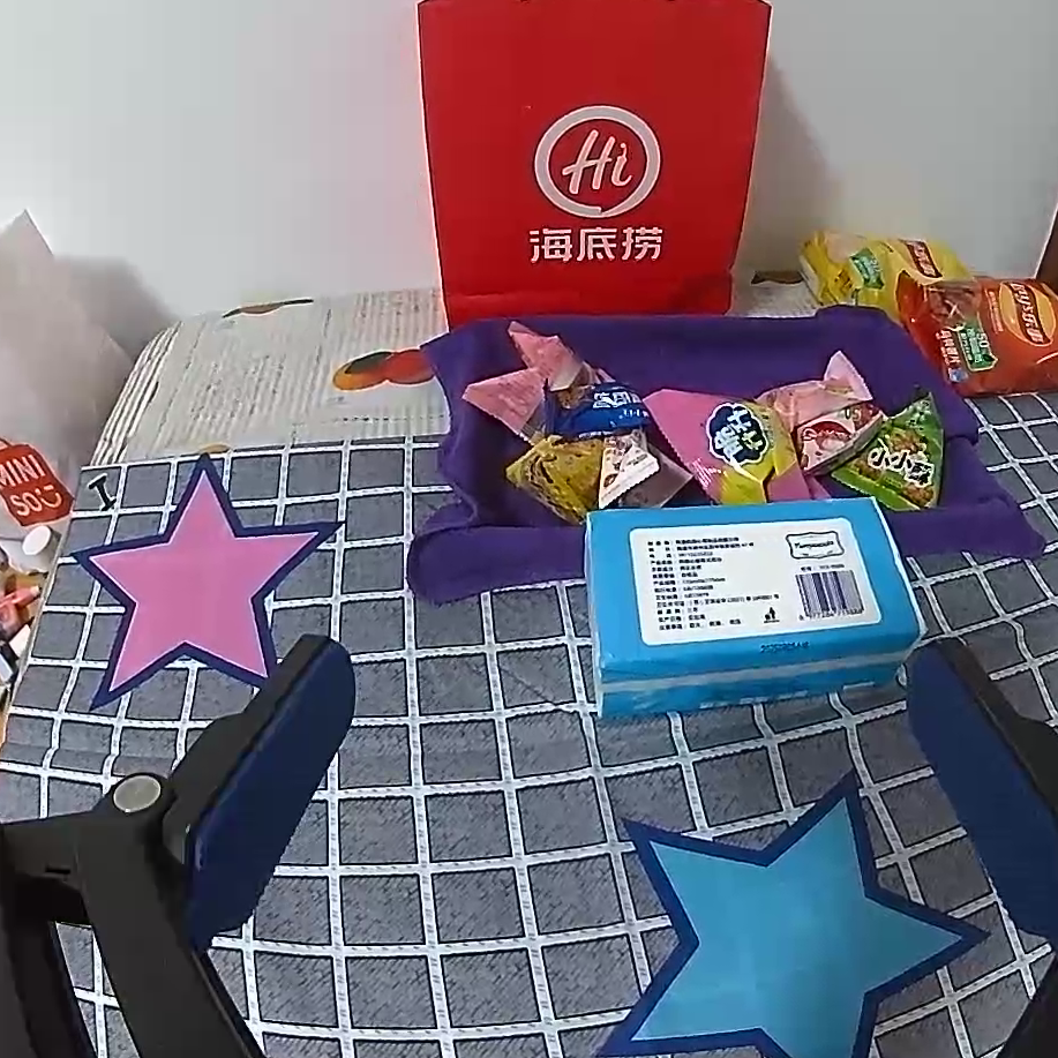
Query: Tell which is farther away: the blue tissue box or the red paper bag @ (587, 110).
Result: The red paper bag
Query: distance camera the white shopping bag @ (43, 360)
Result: 42.8 centimeters
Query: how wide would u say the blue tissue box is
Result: 9.7 centimeters
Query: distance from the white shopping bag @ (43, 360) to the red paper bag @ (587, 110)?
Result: 47.3 centimeters
